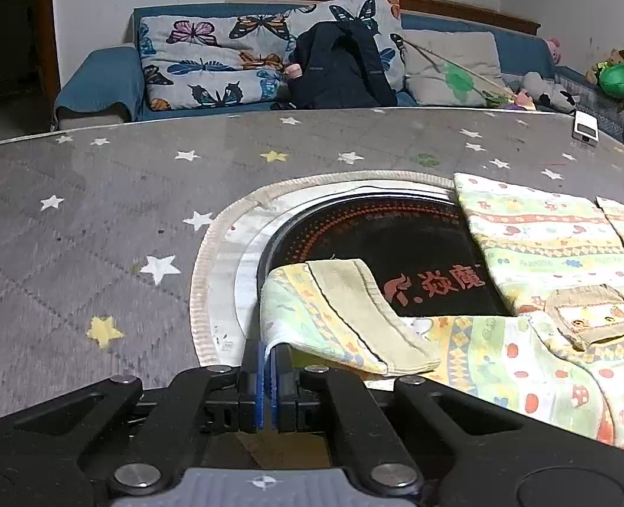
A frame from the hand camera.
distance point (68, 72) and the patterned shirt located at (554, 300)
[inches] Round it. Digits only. 81
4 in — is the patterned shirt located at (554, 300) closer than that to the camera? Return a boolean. False
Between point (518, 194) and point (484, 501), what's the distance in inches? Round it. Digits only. 15
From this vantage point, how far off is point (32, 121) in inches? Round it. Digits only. 90
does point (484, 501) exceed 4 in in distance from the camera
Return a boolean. False
